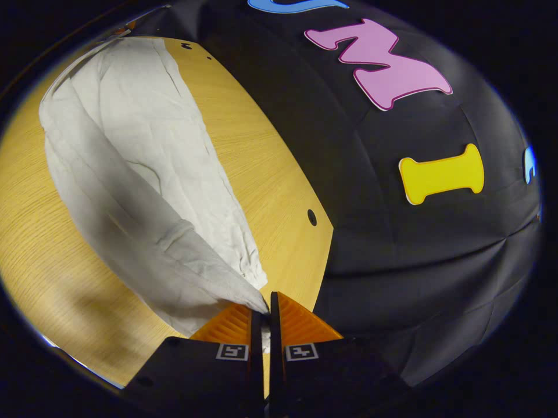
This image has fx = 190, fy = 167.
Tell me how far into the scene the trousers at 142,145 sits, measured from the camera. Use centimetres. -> 18.4 centimetres
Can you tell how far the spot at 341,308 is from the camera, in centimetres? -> 65.1 centimetres
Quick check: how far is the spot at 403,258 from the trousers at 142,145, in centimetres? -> 81.7 centimetres
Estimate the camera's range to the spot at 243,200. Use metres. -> 0.336 metres
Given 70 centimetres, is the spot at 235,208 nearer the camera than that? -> yes
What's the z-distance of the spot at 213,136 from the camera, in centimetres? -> 33.0 centimetres
